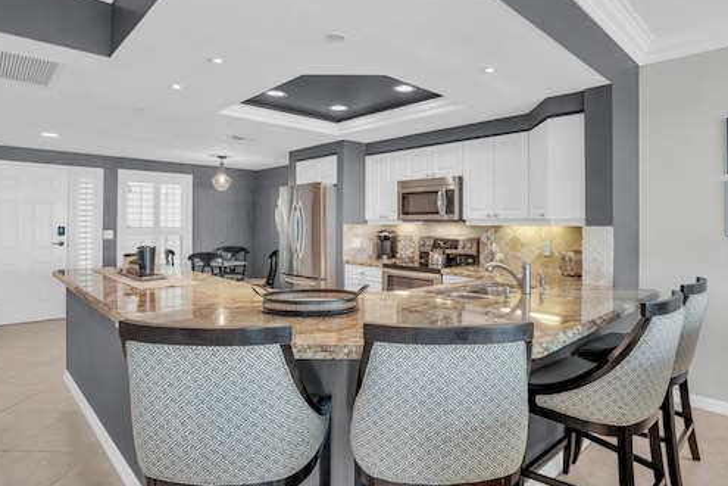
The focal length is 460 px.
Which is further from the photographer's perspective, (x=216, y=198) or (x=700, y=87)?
(x=216, y=198)

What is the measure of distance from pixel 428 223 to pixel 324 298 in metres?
3.21

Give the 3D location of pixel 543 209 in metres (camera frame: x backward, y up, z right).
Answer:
(-3.65, 0.27, 1.48)

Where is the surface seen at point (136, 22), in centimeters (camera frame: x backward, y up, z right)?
(-234, 110, -112)

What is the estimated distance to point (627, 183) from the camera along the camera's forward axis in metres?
3.23

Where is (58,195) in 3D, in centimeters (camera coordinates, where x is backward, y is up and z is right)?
(-684, 69, -428)

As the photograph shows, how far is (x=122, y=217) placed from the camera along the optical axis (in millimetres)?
7358

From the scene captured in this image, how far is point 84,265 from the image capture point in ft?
23.2

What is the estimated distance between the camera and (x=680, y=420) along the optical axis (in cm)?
308

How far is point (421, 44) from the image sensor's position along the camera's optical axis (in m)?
2.45

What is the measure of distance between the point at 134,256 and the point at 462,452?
337 centimetres

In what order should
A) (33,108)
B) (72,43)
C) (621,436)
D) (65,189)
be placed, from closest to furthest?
(621,436) → (72,43) → (33,108) → (65,189)

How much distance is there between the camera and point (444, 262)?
195 inches

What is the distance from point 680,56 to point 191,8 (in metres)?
3.24

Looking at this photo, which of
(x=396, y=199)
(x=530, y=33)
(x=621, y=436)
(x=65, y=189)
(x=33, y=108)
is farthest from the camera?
(x=65, y=189)

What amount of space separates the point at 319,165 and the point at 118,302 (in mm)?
3703

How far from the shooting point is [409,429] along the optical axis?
51.7 inches

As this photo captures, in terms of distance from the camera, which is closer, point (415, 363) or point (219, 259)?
point (415, 363)

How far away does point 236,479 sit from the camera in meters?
1.40

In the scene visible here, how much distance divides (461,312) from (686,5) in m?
2.47

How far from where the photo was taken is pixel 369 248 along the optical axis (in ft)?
19.5

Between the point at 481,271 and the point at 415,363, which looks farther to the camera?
the point at 481,271

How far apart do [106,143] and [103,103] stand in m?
2.41
